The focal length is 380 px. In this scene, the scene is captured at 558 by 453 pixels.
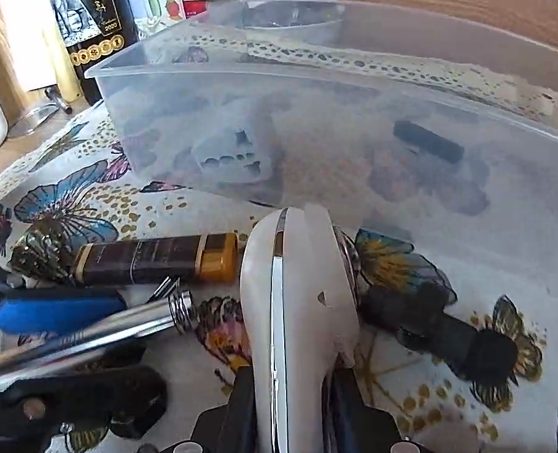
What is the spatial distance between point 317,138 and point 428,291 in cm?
7.2

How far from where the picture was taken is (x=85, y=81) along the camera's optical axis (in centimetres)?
32.1

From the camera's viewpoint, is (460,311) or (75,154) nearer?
(460,311)

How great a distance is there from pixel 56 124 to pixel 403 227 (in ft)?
1.16

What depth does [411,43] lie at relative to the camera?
25.8 centimetres

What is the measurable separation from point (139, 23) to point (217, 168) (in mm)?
247

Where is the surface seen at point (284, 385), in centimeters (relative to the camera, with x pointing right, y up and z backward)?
(0.1, -3.8, -8.6)

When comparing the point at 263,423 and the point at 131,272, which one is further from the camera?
the point at 131,272

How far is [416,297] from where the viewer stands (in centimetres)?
13.1

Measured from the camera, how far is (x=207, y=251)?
154mm

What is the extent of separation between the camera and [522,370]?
0.365 feet

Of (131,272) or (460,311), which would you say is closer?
(460,311)

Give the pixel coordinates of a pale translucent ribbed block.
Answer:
[234, 158]

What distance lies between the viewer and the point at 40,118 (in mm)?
359

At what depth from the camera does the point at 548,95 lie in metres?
0.23

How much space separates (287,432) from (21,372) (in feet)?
0.34

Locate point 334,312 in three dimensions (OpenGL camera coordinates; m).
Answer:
(0.016, -0.025, -0.107)

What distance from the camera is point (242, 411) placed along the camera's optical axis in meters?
0.09

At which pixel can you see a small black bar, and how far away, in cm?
(426, 140), 12.2 cm
